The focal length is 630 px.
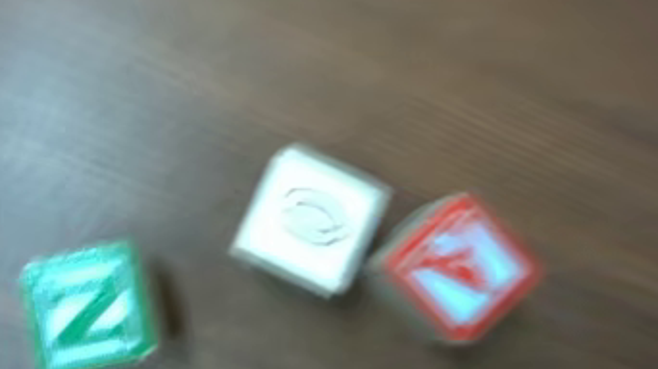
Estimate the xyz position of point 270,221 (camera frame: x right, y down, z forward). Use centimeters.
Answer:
(-1.6, 1.0, 16.1)

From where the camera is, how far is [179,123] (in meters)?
0.193

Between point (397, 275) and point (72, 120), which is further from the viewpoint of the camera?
point (72, 120)

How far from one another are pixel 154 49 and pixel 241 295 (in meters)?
0.083

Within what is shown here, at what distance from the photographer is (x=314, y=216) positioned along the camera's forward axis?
0.163 meters

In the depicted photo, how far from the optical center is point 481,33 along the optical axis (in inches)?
8.43

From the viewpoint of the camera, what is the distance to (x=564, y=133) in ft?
0.696

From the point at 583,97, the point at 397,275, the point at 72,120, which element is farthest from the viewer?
the point at 583,97

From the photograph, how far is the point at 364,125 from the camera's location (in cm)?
20.2

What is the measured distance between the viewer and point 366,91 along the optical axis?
204mm

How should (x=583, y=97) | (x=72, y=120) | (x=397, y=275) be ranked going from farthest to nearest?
(x=583, y=97) > (x=72, y=120) > (x=397, y=275)

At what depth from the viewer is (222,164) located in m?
0.193

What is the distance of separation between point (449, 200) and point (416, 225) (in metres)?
0.011

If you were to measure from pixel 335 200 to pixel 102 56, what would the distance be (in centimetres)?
9.1

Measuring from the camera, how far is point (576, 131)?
213mm

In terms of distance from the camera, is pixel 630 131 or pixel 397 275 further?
pixel 630 131

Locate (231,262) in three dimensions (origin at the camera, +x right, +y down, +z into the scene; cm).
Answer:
(-3.0, 2.4, 18.8)

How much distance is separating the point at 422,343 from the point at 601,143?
8.8cm

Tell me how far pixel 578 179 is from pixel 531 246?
27mm

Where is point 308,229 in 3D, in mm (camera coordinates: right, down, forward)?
(-6, 12, 162)

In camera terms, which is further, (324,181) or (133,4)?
(133,4)

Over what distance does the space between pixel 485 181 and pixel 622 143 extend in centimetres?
4.8

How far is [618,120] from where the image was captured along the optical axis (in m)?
0.216
